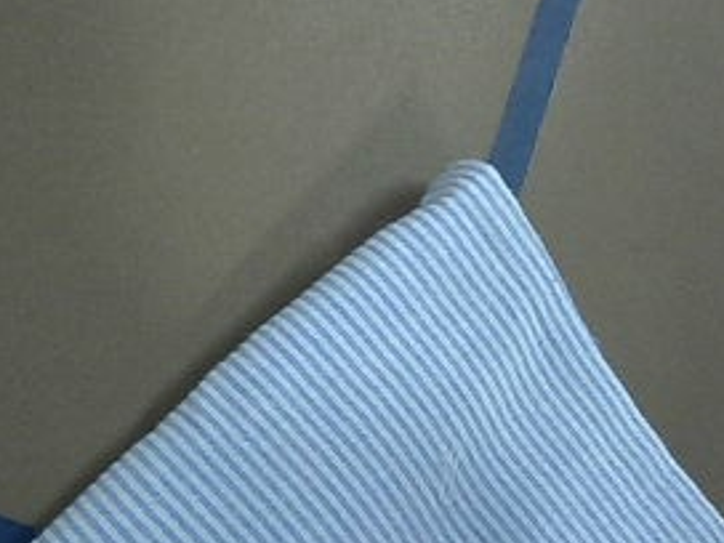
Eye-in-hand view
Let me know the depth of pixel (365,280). 9.3in
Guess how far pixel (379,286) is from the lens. 9.3in
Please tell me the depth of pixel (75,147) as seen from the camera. 8.9in
